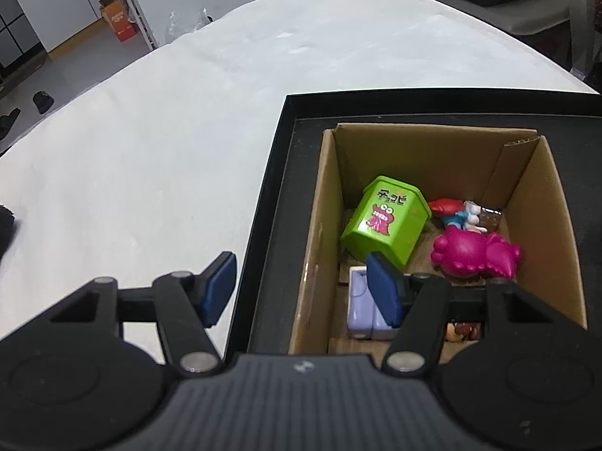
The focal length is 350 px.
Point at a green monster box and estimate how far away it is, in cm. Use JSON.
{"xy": [392, 213], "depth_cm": 22.9}
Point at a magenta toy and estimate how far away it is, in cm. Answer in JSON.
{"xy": [464, 253], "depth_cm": 21.8}
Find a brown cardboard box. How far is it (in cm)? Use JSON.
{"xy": [503, 170], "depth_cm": 22.6}
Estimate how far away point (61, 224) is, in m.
0.377
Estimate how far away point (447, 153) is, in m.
0.228
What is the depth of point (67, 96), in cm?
162.3
